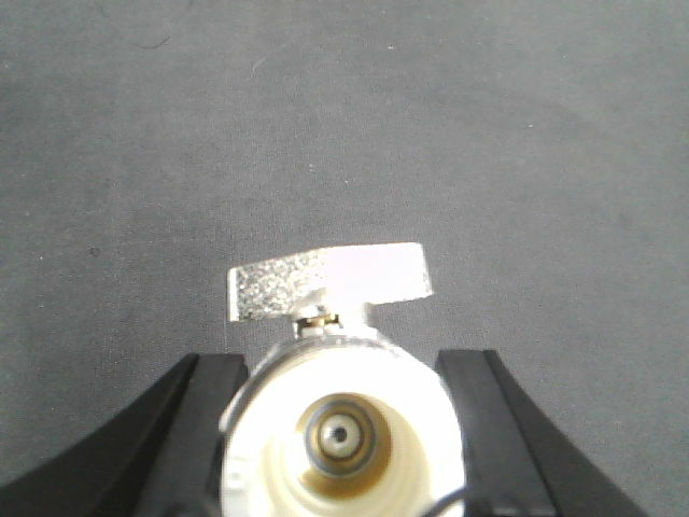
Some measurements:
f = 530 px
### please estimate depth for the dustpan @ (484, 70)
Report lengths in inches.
can't see any dustpan

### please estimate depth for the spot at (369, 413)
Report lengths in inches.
4.0

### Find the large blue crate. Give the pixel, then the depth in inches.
not in frame

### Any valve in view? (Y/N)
Y

